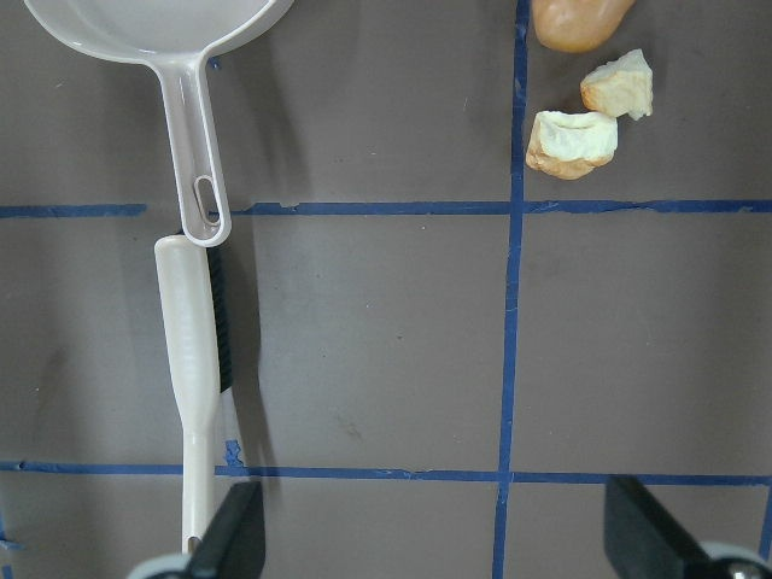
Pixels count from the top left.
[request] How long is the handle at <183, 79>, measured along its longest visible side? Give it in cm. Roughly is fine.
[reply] About 12 cm.
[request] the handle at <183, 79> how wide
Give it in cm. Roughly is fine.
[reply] About 3 cm.
